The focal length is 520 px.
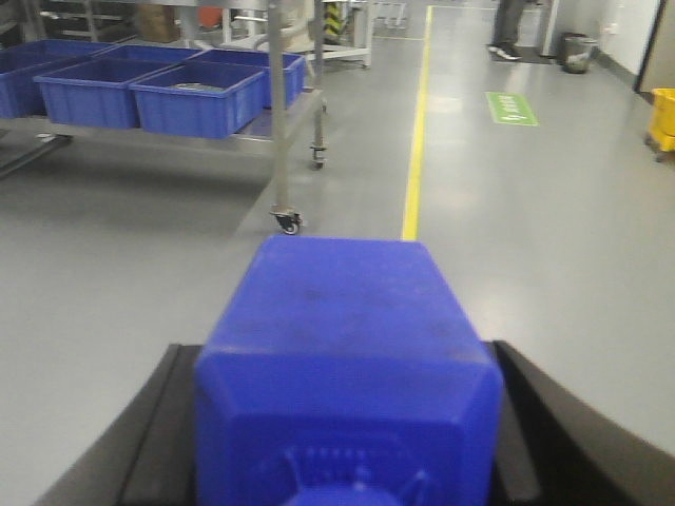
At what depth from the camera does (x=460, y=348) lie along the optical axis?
0.265ft

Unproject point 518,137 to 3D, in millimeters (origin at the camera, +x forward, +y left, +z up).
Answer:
(3205, -1107, 602)

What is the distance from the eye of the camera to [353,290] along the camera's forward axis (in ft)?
0.325

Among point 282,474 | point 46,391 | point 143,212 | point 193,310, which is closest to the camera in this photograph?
point 282,474

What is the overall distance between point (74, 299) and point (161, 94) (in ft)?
2.441

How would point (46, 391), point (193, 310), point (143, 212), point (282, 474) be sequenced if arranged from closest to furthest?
point (282, 474)
point (46, 391)
point (193, 310)
point (143, 212)

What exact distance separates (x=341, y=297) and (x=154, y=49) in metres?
2.457

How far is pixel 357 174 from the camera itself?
8.661 feet

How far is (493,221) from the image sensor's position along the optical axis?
226.2cm

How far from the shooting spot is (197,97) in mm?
1773

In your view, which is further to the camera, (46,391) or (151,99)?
(151,99)

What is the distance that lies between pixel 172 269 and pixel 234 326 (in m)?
1.883

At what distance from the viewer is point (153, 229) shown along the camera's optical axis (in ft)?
6.999

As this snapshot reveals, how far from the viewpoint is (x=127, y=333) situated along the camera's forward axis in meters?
1.566

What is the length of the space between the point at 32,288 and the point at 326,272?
76.34 inches

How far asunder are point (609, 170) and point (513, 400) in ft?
9.989

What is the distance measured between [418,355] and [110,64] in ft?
7.810

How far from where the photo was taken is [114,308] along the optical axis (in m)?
1.670

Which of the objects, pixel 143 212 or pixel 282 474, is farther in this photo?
pixel 143 212

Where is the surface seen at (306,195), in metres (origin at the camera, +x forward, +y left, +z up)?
(2.423, 0.147, 0.187)

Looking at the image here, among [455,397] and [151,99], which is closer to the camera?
[455,397]

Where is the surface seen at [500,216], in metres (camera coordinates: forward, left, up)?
(2.301, -0.717, 0.083)

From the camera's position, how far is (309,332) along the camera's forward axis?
83 mm
